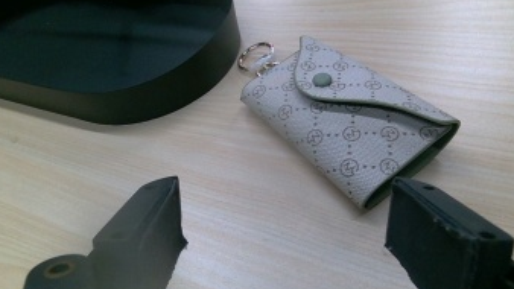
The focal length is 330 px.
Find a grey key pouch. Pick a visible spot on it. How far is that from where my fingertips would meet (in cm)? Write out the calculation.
Where the fingertips would meet: pixel (281, 197), depth: about 11.2 cm
Grey key pouch: pixel (347, 122), depth: about 16.6 cm
Forward = object depth - fingertip depth = 16.6 - 11.2 = 5.4 cm
Right of the fingertips: about 3.8 cm
Down from the fingertips: about -3.4 cm
Distance = sqrt(forward^2 + right^2 + down^2) = sqrt(5.4^2 + 3.8^2 + (-3.4)^2) = 7.4 cm
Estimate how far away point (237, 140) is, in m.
0.20
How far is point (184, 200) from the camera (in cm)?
18.3
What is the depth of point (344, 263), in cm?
14.9
